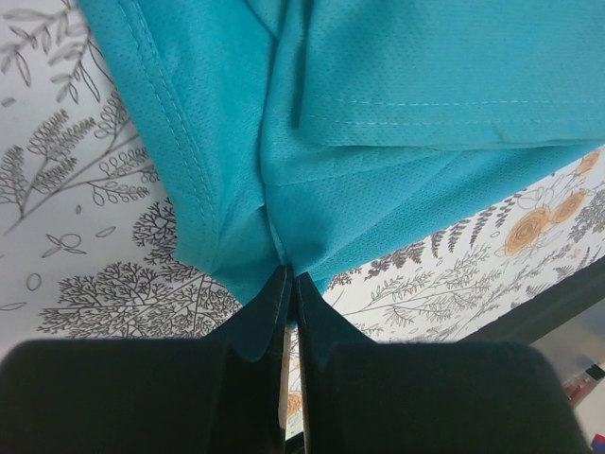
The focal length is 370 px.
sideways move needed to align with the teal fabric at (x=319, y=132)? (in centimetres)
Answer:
0.9 to the right
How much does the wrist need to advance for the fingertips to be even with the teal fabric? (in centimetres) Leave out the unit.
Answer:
2.1
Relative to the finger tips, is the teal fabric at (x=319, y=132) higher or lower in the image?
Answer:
higher
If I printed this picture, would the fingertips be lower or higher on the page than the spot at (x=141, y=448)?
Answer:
higher
